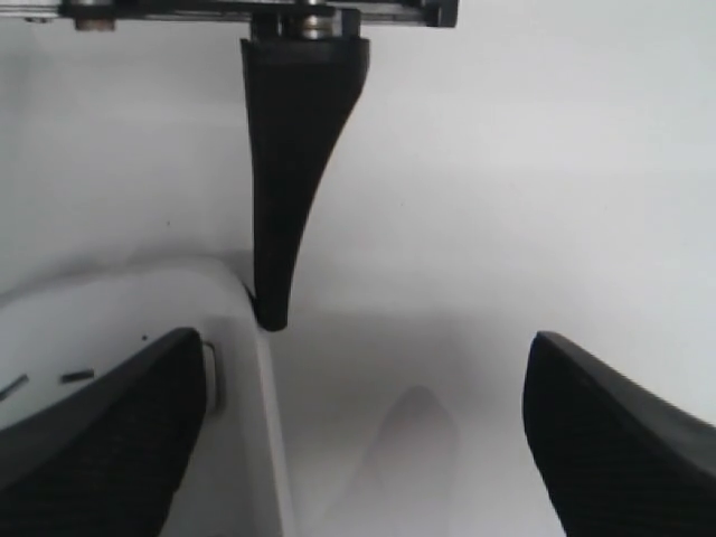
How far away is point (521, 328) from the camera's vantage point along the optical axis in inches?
6.05

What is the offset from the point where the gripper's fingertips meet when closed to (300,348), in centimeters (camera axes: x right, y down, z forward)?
(-1.7, -0.5, 3.1)

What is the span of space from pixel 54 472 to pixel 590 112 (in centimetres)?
17.2

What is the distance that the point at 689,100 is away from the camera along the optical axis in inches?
7.10

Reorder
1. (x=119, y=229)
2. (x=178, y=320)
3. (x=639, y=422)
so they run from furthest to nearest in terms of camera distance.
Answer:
(x=119, y=229)
(x=178, y=320)
(x=639, y=422)

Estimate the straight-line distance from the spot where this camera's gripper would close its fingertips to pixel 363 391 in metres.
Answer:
0.028

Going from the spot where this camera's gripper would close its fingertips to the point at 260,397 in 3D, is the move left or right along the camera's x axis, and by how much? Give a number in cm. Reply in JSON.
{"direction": "left", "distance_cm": 2.3}

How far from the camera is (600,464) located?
0.254 feet

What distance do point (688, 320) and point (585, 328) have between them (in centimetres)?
2.9

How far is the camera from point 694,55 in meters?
0.187

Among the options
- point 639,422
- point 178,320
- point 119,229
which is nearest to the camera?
point 639,422

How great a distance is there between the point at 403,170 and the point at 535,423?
0.090 m

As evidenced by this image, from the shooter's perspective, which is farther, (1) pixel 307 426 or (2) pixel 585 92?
(2) pixel 585 92

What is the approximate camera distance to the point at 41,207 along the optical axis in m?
0.161

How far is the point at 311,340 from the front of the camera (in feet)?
0.498

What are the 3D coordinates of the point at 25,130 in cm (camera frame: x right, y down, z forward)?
(-10.1, -3.4, 17.0)

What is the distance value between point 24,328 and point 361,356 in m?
0.081

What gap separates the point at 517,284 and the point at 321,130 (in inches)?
3.28

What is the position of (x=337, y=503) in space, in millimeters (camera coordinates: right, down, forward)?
(-5, 65, 138)

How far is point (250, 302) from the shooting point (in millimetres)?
132

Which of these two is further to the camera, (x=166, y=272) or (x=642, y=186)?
(x=642, y=186)

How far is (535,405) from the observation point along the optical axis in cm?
10.1

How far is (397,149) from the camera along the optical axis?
17.3 cm

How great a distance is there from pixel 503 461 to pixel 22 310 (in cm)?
12.2

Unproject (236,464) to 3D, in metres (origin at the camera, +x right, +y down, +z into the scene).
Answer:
(-0.025, 0.046, 0.115)

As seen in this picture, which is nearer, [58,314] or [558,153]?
[58,314]

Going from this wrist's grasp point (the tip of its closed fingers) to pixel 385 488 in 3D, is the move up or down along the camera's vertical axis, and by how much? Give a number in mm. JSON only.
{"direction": "down", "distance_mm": 28}
